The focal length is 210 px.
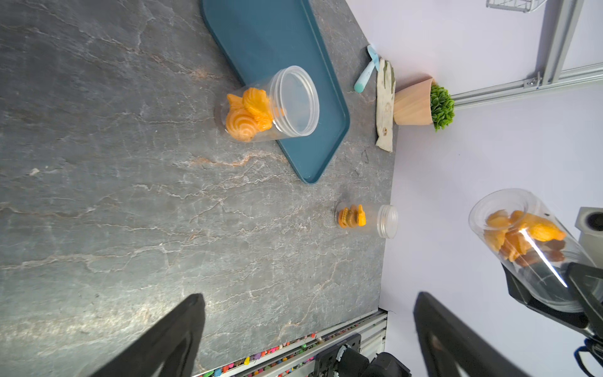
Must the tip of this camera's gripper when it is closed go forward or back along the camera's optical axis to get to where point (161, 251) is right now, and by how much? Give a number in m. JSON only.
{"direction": "forward", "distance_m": 0.135}

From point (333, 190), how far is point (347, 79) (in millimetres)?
254

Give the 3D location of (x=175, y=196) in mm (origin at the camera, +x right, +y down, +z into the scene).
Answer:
(-145, 11, 240)

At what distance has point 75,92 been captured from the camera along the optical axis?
0.181 m

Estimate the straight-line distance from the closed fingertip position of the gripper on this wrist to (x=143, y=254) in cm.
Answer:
20.8

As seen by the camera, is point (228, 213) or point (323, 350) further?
point (323, 350)

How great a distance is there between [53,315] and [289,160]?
296 millimetres

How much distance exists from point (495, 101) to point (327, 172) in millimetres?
640

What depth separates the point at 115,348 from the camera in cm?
20.5

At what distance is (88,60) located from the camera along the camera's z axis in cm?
18.6

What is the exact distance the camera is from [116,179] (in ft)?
0.663

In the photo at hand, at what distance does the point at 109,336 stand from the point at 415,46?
805mm

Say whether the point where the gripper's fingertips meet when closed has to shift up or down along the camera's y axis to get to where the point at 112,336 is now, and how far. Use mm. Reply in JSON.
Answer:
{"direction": "down", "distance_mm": 85}

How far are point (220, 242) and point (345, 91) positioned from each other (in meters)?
0.415

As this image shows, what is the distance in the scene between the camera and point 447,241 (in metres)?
0.673

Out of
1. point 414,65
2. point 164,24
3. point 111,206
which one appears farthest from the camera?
point 414,65

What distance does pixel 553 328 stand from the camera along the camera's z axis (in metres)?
0.507

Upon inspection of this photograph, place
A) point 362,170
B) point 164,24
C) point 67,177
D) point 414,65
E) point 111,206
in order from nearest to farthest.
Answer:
point 67,177
point 111,206
point 164,24
point 362,170
point 414,65

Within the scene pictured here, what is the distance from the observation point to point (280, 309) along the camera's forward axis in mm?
365

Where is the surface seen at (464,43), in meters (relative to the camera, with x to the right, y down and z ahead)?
(0.423, -0.350, 0.555)

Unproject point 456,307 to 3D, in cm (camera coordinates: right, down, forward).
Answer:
(45.1, 33.8, 62.6)

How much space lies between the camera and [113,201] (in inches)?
7.88

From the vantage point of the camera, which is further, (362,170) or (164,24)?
(362,170)

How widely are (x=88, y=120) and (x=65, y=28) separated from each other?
69mm

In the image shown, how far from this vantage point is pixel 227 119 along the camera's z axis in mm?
258

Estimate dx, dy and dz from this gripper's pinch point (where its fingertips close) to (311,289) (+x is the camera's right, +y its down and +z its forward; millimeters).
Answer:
(14, 144, 329)

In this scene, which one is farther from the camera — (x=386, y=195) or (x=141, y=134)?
(x=386, y=195)
